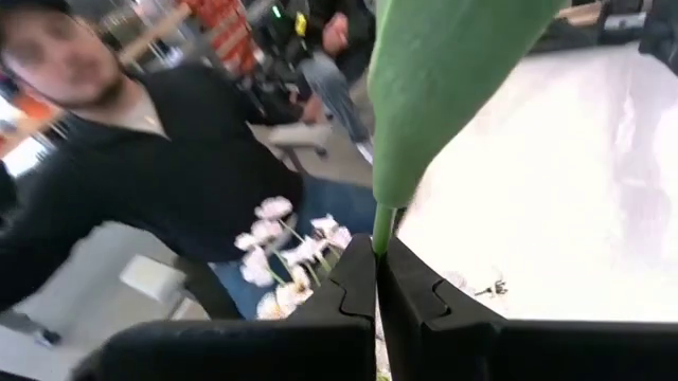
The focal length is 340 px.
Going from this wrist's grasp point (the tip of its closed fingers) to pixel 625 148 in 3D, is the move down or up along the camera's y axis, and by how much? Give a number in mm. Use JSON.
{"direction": "up", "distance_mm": 86}

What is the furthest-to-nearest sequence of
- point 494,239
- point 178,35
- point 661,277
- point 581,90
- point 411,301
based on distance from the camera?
point 178,35, point 581,90, point 494,239, point 661,277, point 411,301

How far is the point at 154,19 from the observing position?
8.143ft

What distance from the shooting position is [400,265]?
8.1 cm

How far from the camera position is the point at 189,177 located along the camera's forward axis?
685mm

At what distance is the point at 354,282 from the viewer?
71 mm

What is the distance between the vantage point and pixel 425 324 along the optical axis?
0.193 ft

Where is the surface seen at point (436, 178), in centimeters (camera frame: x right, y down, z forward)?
(17.4, -2.8, 64.3)

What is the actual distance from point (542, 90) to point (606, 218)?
1.048 feet

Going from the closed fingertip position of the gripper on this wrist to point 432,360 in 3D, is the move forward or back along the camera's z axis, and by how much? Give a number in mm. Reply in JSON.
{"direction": "back", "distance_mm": 53}

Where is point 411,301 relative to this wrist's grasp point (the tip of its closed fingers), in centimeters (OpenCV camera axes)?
(0.2, 0.2, -4.3)

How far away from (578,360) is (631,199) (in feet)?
1.860

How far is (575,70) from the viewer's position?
2.191 feet

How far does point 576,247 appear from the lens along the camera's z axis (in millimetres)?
455

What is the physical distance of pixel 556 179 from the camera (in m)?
0.534

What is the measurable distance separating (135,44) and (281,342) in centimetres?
299.8

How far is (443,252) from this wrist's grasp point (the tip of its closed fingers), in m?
0.458

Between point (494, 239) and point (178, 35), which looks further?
point (178, 35)

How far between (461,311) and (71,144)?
29.24 inches

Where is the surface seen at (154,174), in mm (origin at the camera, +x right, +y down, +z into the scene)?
(-364, -36, 651)

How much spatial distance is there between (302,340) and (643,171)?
0.623 meters

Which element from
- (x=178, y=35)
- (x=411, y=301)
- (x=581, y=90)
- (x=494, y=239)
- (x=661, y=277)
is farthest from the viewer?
(x=178, y=35)

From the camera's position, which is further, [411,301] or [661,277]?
[661,277]

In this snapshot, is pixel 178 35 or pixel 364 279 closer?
pixel 364 279

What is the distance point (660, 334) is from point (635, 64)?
80.3cm

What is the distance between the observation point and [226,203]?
73.0 cm

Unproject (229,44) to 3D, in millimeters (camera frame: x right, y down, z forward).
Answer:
(-992, -1279, 2935)
